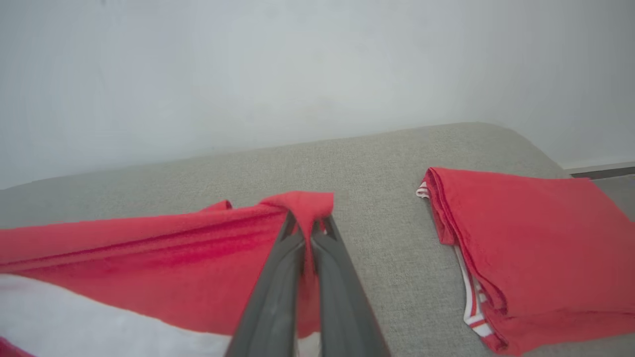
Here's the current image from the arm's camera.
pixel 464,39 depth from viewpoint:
446mm
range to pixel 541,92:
515mm
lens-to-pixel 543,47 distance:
455mm
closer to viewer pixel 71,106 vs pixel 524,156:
Pixel 524,156
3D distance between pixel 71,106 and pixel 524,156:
853mm
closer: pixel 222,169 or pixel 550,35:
Pixel 222,169
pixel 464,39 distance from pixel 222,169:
498mm
